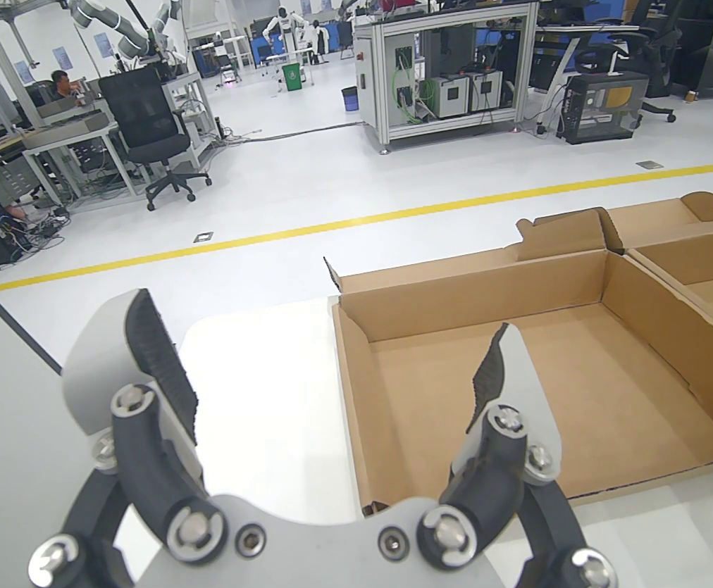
Between the spot at <42, 341> and the spot at <15, 269>, the nearer to the camera turns out to be the spot at <42, 341>.
From the lens, the spot at <33, 324> is about 6 feet away.
The z-distance from the camera to the spot at <134, 36> is 8 feet.
As for the spot at <46, 138> and the spot at <32, 527>, the farther away is the spot at <46, 138>.
In this image, the depth of the spot at <8, 192> is roughly 9 feet.
